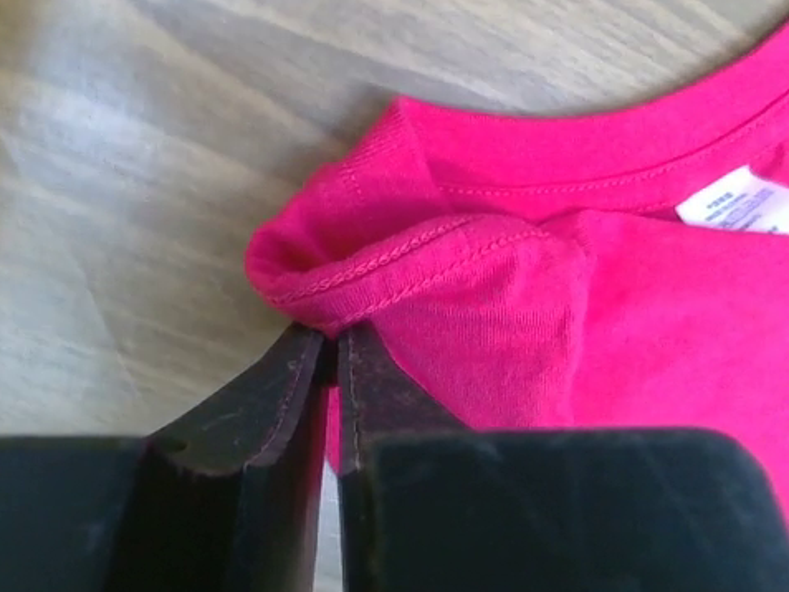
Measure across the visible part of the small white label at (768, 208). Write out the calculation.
True size ≈ 1.3 cm
Endpoints: (766, 232), (772, 183)
Apparent size = √((772 - 766)² + (232 - 183)²) = 49 px
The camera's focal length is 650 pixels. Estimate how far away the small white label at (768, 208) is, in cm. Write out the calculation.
Distance = focal length · true size / apparent size = 650 · 1.3 / 49 = 17.2 cm
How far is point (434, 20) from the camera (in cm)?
14.5
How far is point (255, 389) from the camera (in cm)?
9.5
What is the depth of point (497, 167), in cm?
15.3
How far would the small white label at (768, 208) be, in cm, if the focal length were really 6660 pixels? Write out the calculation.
Distance = focal length · true size / apparent size = 6660 · 1.3 / 49 = 176.7 cm
